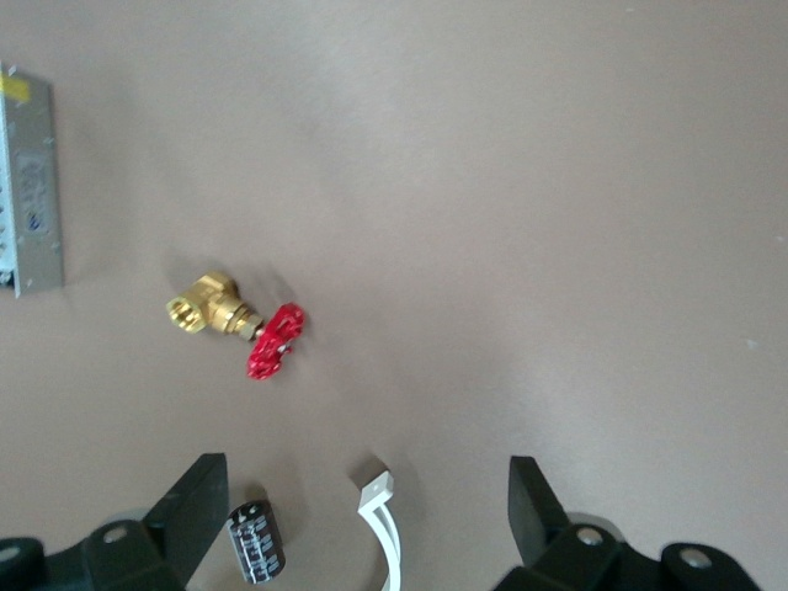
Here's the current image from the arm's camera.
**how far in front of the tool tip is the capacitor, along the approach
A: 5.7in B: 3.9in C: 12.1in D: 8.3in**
A

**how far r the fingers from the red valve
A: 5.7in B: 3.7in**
A

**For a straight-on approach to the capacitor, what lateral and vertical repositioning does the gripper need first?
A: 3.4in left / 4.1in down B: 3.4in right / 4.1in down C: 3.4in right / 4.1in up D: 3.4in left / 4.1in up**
A

